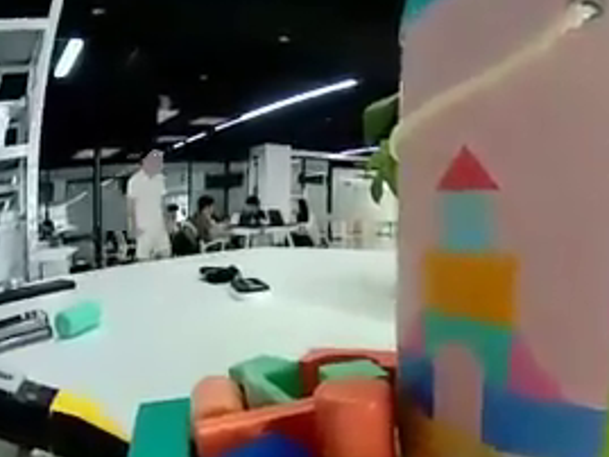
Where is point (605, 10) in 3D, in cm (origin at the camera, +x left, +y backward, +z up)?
(-7.4, -10.2, 6.6)

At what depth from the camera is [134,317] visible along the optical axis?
56.3cm

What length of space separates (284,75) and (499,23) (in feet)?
17.274

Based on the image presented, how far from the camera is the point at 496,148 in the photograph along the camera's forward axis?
12.8 centimetres

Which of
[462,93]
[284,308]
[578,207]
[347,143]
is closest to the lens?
[578,207]

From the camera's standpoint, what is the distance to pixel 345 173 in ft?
19.739

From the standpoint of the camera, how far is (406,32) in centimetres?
18.2

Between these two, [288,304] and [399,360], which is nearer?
[399,360]

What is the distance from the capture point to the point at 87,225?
18.837ft

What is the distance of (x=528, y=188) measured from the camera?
0.392ft

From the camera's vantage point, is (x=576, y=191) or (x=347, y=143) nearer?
(x=576, y=191)

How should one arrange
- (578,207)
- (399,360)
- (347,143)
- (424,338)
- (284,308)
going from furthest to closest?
(347,143), (284,308), (399,360), (424,338), (578,207)

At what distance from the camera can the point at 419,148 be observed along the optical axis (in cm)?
16.3

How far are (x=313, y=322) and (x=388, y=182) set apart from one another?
19.8 cm

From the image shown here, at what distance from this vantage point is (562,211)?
0.112 m

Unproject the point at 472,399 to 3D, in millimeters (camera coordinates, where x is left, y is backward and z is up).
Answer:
(-52, -135, -53)

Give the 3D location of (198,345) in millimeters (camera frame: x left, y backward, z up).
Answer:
(98, -413, -98)

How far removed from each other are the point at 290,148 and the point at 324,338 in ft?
18.944

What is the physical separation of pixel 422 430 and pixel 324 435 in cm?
3.8

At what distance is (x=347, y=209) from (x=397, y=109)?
18.029ft

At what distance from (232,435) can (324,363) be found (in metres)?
0.091

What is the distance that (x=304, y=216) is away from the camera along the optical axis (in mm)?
6023

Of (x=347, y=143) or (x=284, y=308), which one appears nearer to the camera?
(x=284, y=308)
